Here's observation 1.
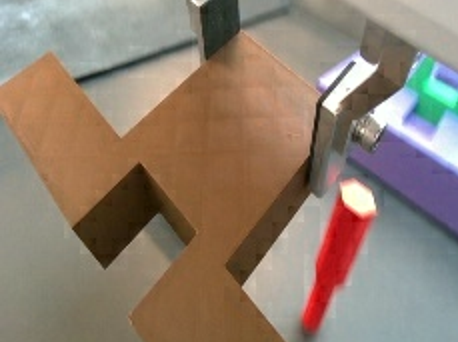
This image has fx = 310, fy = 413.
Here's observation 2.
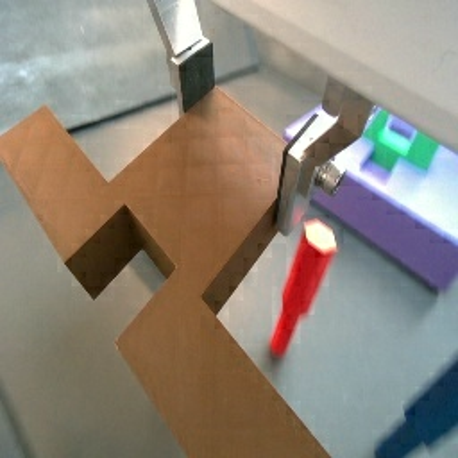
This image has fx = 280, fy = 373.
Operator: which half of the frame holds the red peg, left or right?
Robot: Right.
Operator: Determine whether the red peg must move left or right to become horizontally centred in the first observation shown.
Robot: Left.
